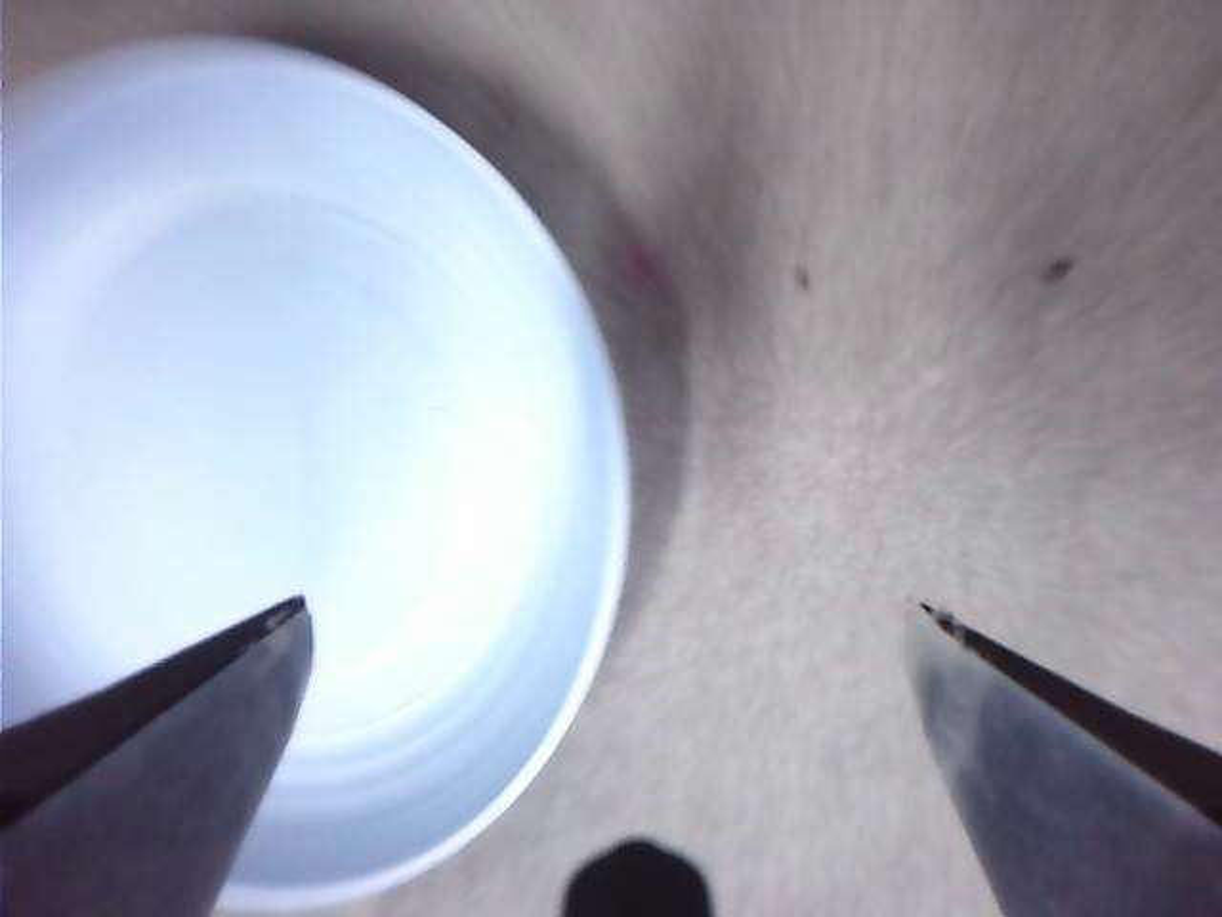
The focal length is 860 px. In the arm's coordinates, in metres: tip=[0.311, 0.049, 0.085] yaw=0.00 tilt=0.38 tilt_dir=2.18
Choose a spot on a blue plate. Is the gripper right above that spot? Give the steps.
Blue plate: at (287, 461)
Going straight down, the gripper lands at: (693, 546)
Offset right in the picture ≈ -0.106 m
Offset up in the picture ≈ 0.018 m
Picture right, in the arm's axes = (cos(yaw), sin(yaw)) = (cos(0.00), sin(0.00)) = (1.000, 0.000)
Picture up, in the arm's axes = (-sin(yaw), cos(yaw)) = (0.000, 1.000)
Move = offset right × picture right + offset up × picture up = -0.106 × (1.000, 0.000) + 0.018 × (0.000, 1.000) = (-0.106, 0.018) m
Target = tip + move = (0.311, 0.049) + (-0.106, 0.018) = (0.205, 0.067) m
Distance to move = √((-0.106)² + 0.018²) = 0.108 m
Lined up (within 0.02 m)? 0.108 ≥ 0.02, so no
